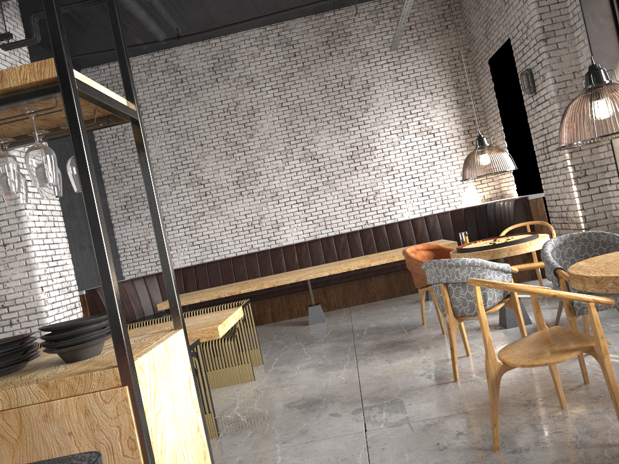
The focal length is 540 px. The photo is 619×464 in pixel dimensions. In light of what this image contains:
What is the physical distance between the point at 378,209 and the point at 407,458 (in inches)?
261

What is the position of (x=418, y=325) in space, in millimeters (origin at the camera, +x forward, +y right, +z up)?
(6064, 1234, -1187)

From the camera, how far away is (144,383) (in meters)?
1.75

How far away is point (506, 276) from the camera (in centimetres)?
402

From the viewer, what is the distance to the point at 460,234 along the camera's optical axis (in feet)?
18.1

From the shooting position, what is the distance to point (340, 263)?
7.62 metres

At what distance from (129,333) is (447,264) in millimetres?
2849

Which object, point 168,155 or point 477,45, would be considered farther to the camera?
point 168,155

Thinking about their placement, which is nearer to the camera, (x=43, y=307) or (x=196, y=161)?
(x=43, y=307)

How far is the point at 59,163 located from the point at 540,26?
6835 mm

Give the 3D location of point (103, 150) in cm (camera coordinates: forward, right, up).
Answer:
(962, -369, 127)

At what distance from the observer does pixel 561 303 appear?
15.3 ft

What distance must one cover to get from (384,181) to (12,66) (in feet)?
19.0

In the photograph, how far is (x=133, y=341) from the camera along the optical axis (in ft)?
7.11

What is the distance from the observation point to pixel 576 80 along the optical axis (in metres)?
5.68

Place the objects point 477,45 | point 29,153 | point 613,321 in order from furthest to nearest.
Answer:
1. point 477,45
2. point 613,321
3. point 29,153

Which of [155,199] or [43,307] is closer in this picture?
[155,199]

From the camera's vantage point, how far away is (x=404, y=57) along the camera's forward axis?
9335 mm

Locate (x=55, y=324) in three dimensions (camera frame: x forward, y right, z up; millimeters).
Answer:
(2076, -982, -402)

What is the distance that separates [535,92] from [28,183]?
5.92 m

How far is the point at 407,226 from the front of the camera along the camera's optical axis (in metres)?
8.84

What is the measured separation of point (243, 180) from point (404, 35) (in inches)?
149

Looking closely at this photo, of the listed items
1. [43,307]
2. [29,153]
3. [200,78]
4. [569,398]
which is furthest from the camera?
[200,78]
